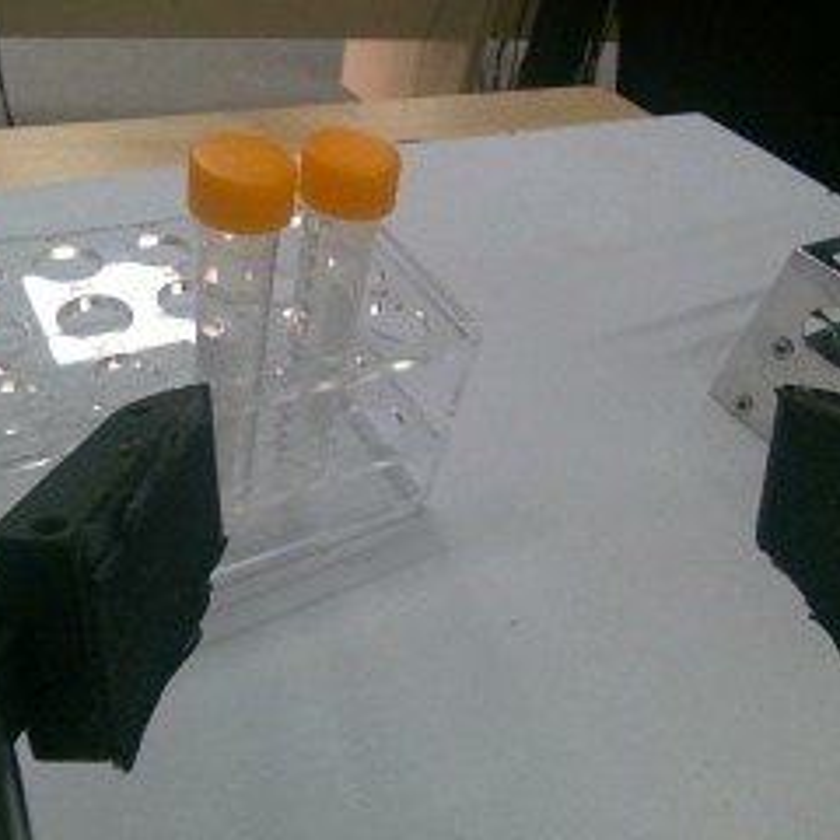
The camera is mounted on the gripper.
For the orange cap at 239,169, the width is 0.7 inches.
